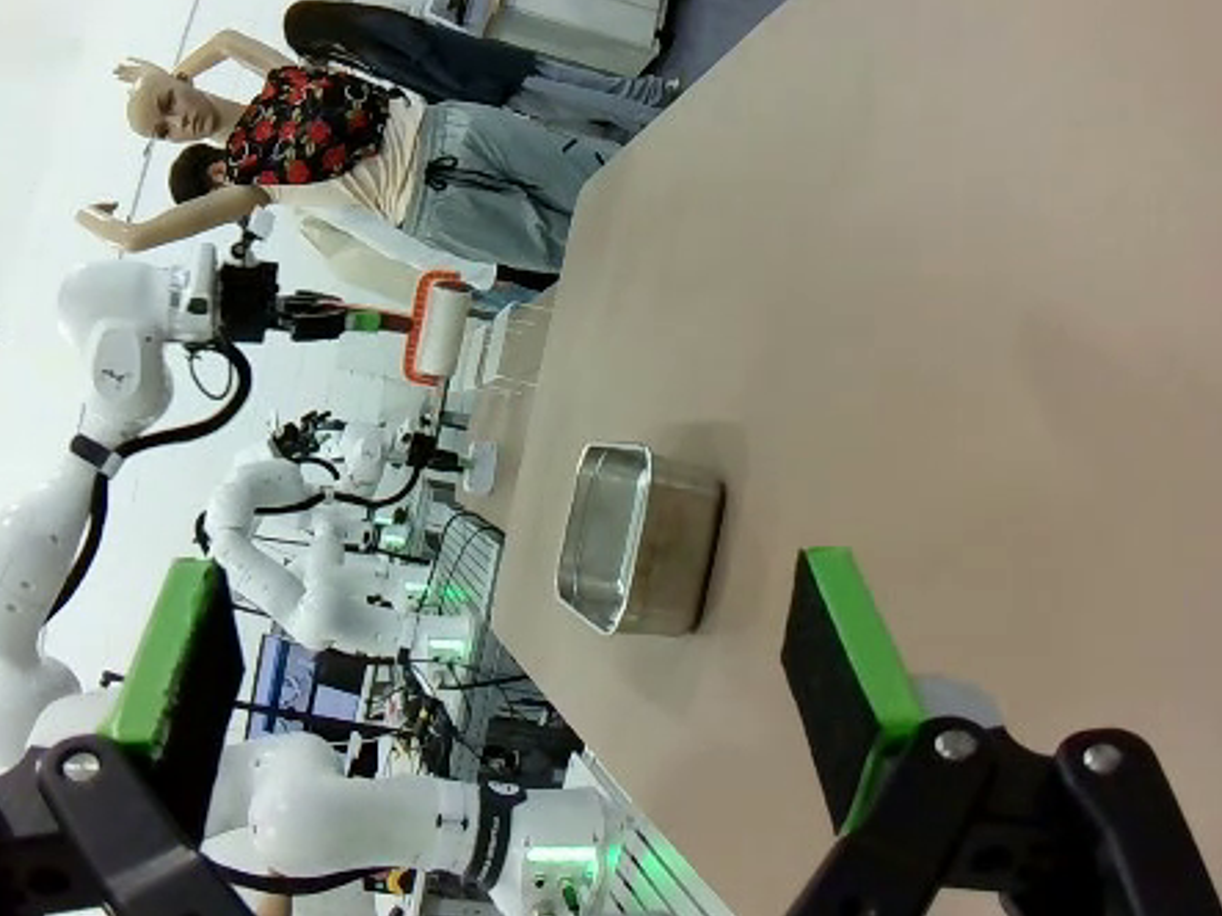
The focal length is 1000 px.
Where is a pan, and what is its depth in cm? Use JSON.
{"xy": [638, 536], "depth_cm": 60.1}
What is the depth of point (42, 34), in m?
4.023
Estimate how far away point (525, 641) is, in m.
1.042
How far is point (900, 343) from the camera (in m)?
0.470
